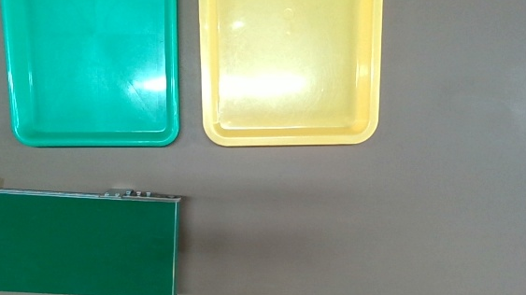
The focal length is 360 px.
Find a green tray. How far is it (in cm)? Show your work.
Pixel: (92, 29)
Opposite edges: (6, 51), (177, 47)
Size in pixels = √((177 - 6)² + (51 - 47)²) = 171 px
True size ≈ 25.1 cm
Distance from the camera = focal length · true size / size in pixels = 360 · 25.1 / 171 = 52.8 cm
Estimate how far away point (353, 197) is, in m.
0.586
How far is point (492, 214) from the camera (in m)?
0.592
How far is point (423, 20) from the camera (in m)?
0.547
